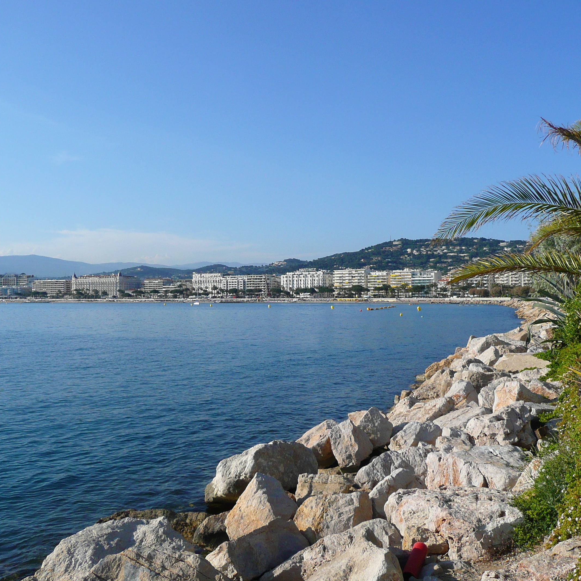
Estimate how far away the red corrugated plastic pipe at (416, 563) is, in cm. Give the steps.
Edges: (422, 542), (406, 580)
Actual size: about 39.1 cm
Size in pixels = sqrt((422 - 406)^2 + (580 - 542)^2) = 41 px
Focal length: about 530 px
Distance from the camera = focal length * actual size / size in pixels = 530 * 39.1 / 41 = 505.4 cm
